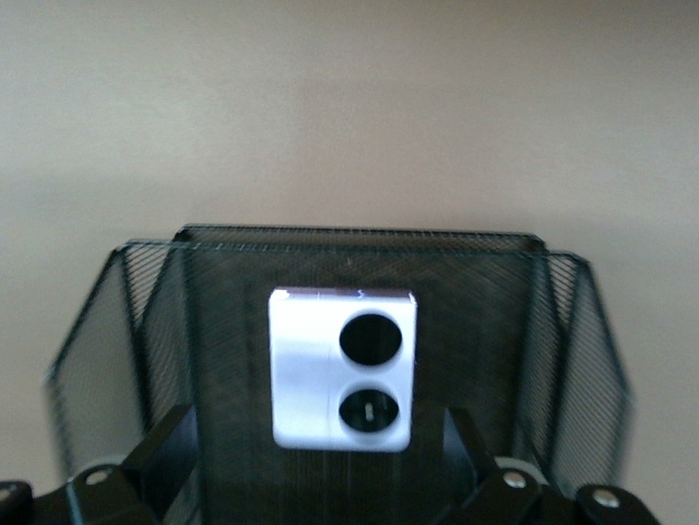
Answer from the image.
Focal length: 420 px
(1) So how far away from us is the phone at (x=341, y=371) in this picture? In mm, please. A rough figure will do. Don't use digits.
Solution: two hundred nineteen millimetres
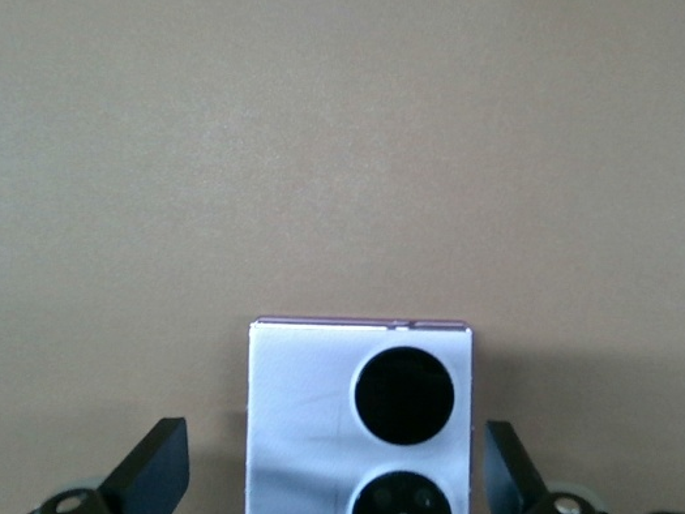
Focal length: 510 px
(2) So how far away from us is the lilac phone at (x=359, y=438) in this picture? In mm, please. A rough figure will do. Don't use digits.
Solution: one hundred fifty-three millimetres
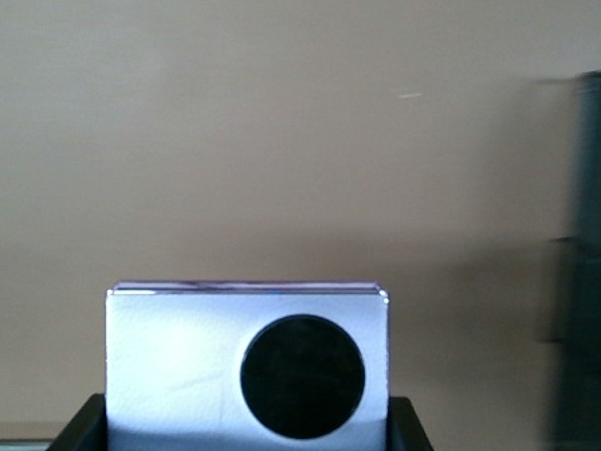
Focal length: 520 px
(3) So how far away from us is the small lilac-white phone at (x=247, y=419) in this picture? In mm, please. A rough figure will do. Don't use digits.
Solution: one hundred thirty-four millimetres
